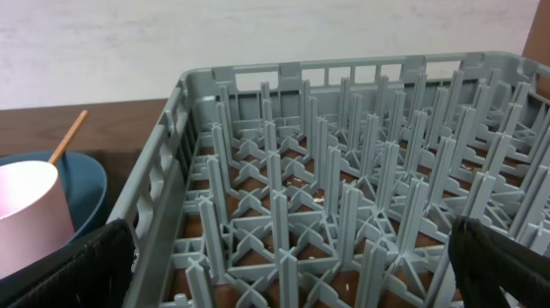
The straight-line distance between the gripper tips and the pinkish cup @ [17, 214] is 23cm.
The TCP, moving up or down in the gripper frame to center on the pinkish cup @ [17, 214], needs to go 8cm down.
